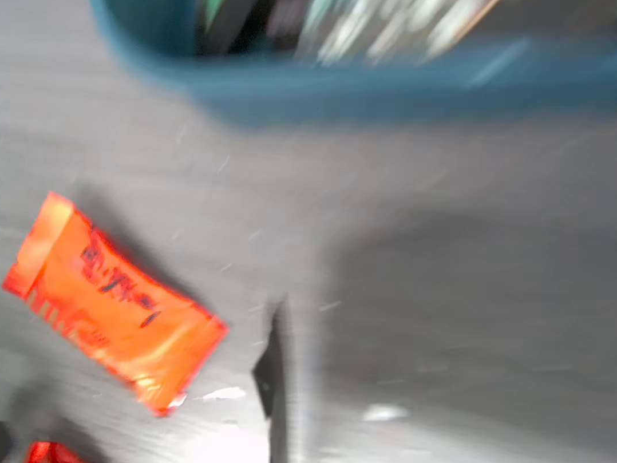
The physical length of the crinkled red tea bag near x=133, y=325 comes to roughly 11.0 centimeters.
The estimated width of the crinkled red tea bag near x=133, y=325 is 4.5 centimeters.
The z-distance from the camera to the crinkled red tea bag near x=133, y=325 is 17.8 centimeters.
